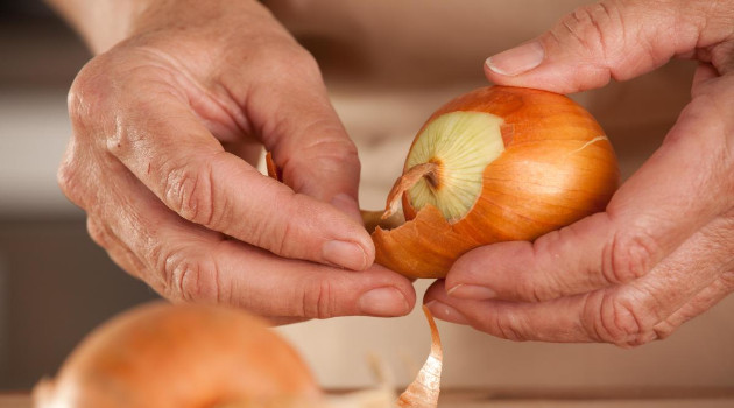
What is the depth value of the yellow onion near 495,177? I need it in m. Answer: 0.332
